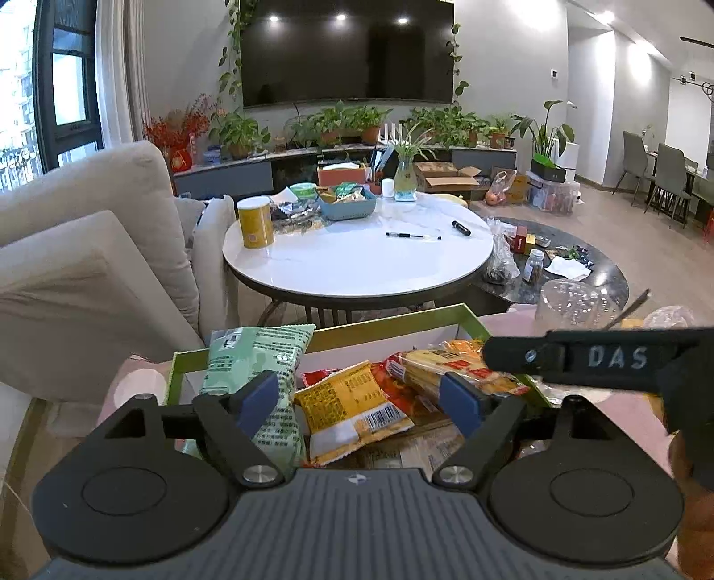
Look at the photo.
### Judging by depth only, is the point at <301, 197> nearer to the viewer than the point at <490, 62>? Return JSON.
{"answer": true}

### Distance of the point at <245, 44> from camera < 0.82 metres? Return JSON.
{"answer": false}

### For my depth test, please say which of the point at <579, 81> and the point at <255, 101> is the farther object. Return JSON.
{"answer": "point at <579, 81>"}

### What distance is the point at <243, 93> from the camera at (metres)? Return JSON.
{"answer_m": 1.85}

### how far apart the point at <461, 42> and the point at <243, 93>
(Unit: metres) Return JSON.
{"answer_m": 1.72}

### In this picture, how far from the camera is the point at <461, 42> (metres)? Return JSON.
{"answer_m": 1.97}

